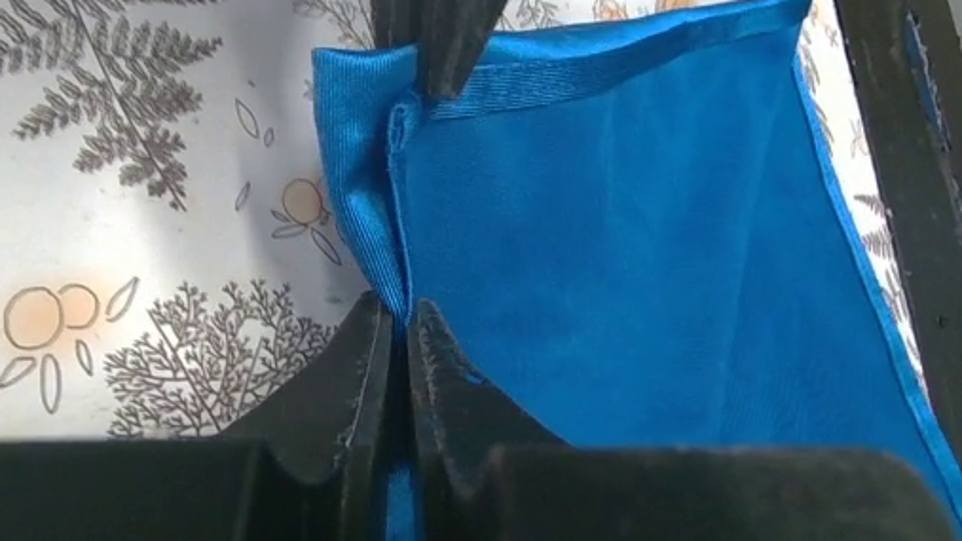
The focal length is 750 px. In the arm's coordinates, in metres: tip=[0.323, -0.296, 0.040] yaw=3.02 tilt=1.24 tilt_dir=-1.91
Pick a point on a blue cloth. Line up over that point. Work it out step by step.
Blue cloth: at (621, 219)
Where the gripper would land: (351, 329)
Error right in the image ~ 0.077 m
Error up in the image ~ 0.036 m
Image right, in the arm's axes = (cos(yaw), sin(yaw)) = (cos(3.02), sin(3.02)) = (-0.993, 0.121)
Image up, in the arm's axes = (-sin(yaw), cos(yaw)) = (-0.121, -0.993)
Move = error right * image right + error up * image up = 0.077 * (-0.993, 0.121) + 0.036 * (-0.121, -0.993) = (-0.081, -0.026) m
Target = tip + move = (0.323, -0.296) + (-0.081, -0.026) = (0.242, -0.322) m
Distance to move = sqrt((-0.081)**2 + (-0.026)**2) = 0.085 m
Lined up before moving (within 0.02 m)? 0.085 >= 0.02, so no
